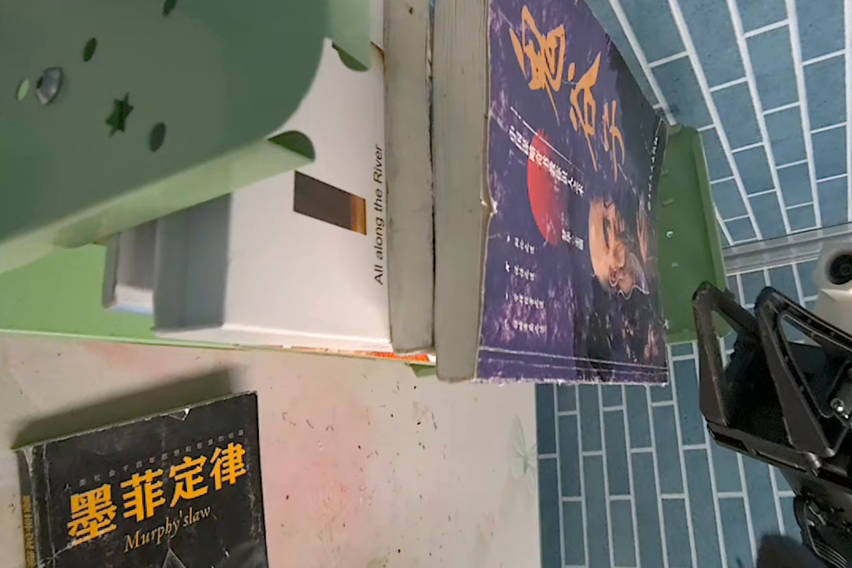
Please estimate the fingertips' distance from the purple cover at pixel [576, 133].
A. 0.091 m
B. 0.175 m
B
Need depth of the black book at pixel [142, 495] from the camera.
A. 0.624 m
B. 0.383 m
B
How big is the sideways gap from the hand to the black book at pixel [142, 495], and which way?
A. left: 0.238 m
B. right: 0.238 m
A
